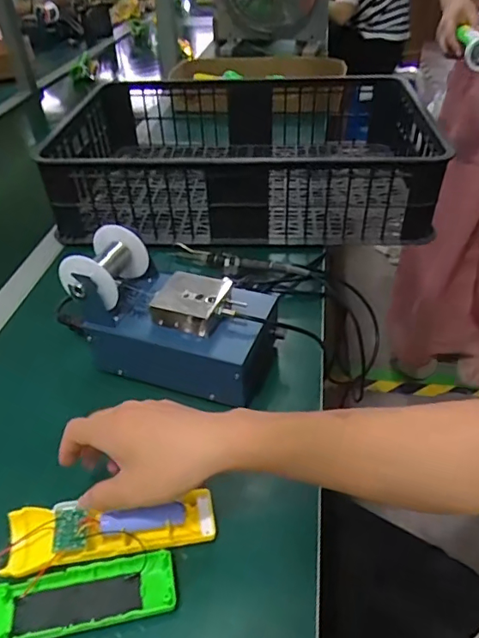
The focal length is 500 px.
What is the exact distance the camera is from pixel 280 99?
972 mm

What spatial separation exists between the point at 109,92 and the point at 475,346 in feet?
3.840

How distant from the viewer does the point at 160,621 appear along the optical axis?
14.09 inches

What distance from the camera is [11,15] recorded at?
1256 millimetres

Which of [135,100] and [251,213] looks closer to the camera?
[251,213]

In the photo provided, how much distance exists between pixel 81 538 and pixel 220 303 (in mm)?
242

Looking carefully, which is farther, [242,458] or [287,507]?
[287,507]

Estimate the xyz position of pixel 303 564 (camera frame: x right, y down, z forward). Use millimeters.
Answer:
(52, 199, 402)

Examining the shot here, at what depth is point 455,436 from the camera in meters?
0.352

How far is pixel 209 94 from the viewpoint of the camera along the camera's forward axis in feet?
3.121

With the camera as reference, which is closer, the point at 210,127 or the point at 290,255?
the point at 290,255

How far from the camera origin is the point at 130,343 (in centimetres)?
50.0

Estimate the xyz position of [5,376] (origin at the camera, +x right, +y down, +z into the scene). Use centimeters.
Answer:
(-35.0, 8.7, 74.6)

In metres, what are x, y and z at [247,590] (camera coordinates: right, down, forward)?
(0.006, 0.207, 0.380)

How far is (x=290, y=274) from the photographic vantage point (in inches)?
25.99

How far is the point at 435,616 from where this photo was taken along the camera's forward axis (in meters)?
0.458

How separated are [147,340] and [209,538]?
193 millimetres

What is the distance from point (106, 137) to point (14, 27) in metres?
0.586

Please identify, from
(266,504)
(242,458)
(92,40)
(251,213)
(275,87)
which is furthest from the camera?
(92,40)

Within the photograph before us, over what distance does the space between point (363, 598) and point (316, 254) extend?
436 mm

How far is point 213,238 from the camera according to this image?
2.428ft

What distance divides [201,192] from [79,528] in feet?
1.535

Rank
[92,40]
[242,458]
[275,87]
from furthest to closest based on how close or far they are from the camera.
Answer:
[92,40], [275,87], [242,458]
